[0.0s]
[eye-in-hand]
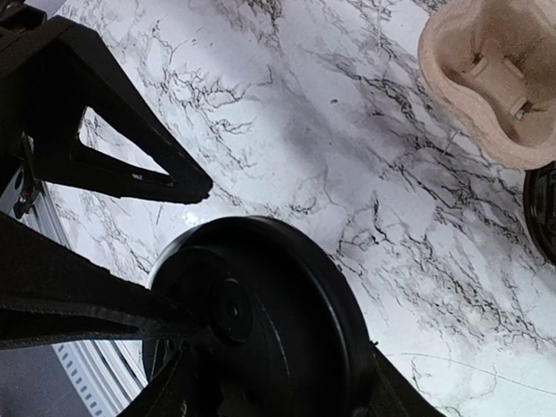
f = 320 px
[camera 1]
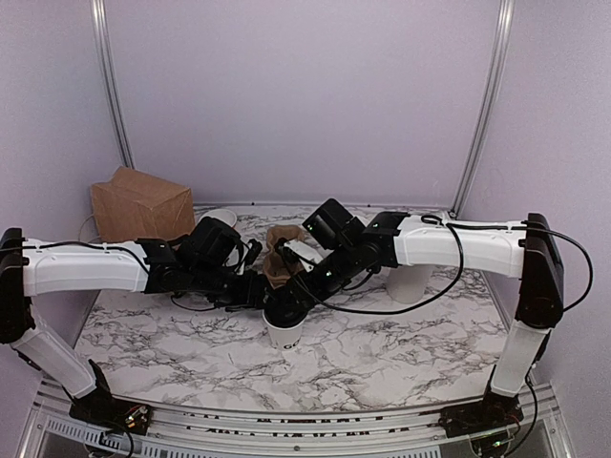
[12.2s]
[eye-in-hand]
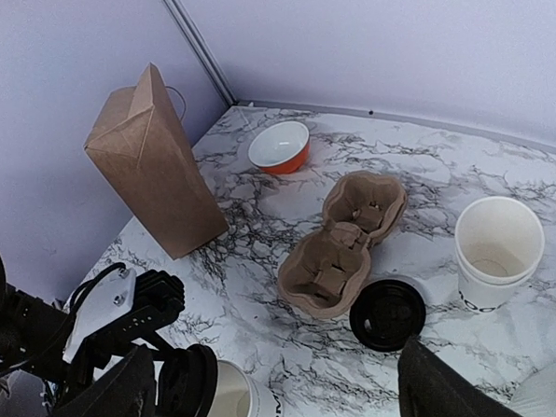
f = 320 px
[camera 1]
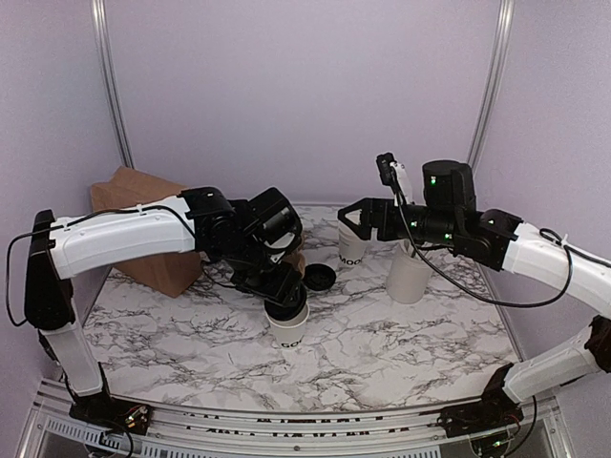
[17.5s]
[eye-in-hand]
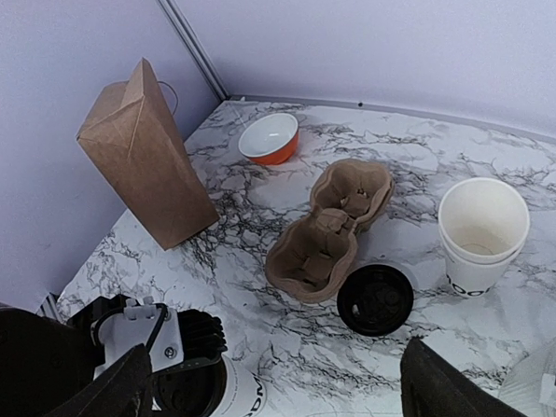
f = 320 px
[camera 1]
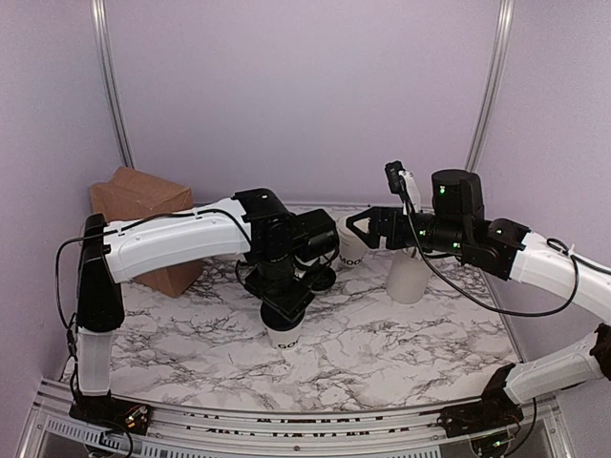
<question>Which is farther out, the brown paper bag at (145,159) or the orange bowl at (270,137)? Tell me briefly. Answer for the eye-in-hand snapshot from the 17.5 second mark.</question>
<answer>The orange bowl, by depth.</answer>
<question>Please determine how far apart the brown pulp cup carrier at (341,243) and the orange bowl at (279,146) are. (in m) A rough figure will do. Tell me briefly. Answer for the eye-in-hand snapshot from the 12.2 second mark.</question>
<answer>Just about 0.28 meters.</answer>
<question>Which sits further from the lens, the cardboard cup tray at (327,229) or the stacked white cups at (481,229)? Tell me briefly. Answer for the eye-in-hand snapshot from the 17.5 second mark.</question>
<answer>Probably the cardboard cup tray.</answer>
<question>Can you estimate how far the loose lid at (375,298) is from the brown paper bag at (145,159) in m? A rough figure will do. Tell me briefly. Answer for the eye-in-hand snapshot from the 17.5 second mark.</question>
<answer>They're about 0.37 meters apart.</answer>
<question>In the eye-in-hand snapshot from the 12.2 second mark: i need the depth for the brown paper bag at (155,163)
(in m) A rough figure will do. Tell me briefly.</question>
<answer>Looks like 0.44 meters.</answer>
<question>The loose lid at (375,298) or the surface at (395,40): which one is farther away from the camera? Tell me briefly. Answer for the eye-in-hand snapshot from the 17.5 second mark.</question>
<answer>The surface at (395,40) is further.</answer>
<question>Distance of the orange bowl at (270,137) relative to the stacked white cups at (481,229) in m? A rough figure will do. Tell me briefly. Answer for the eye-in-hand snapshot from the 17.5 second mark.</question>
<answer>Straight line: 0.43 meters.</answer>
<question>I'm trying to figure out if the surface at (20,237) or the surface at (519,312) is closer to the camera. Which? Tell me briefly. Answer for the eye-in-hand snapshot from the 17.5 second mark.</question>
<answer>The surface at (519,312).</answer>
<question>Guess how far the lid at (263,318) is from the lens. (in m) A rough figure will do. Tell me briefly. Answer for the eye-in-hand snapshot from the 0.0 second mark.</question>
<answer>I'd say 0.07 meters.</answer>
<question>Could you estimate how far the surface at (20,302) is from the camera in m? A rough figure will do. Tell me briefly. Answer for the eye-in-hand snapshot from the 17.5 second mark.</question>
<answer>That's 0.59 meters.</answer>
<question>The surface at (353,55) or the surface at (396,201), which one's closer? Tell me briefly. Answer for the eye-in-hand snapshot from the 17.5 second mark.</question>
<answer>The surface at (396,201), by the look of it.</answer>
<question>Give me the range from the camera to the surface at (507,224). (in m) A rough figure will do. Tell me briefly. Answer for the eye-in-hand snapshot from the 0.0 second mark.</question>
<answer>Looks like 0.17 meters.</answer>
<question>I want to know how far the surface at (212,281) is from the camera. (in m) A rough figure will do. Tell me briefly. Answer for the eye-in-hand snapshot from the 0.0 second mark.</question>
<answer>It's 0.09 meters away.</answer>
